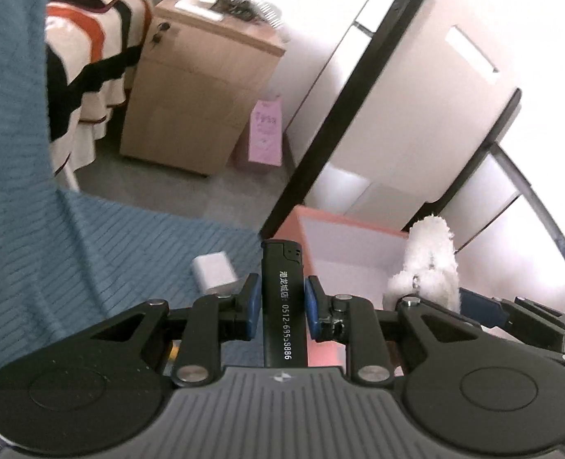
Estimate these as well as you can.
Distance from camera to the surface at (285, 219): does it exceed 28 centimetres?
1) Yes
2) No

1

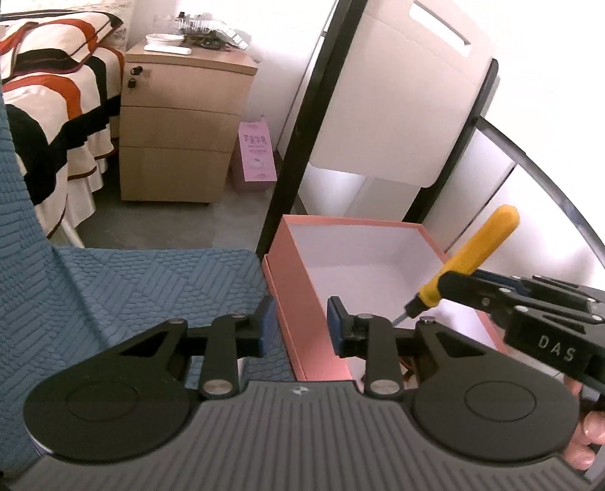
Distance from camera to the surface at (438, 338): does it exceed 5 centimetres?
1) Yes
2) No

1

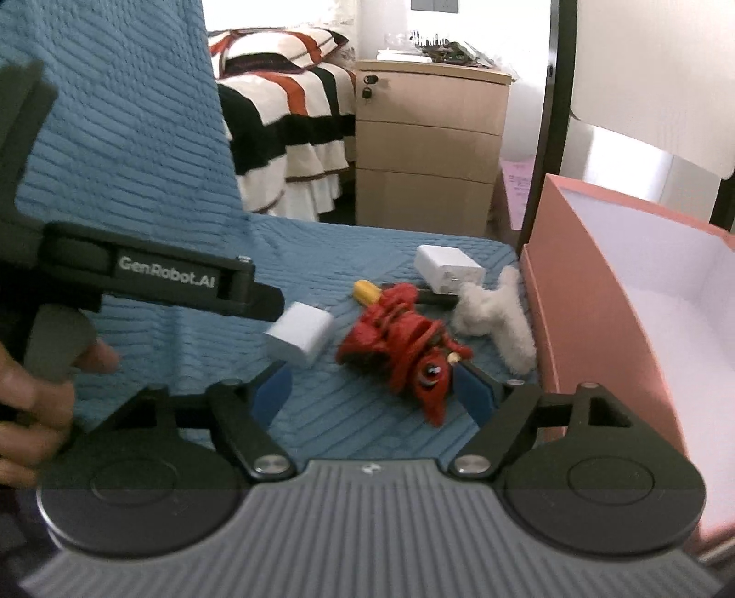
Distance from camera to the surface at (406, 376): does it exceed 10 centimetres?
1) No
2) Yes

2

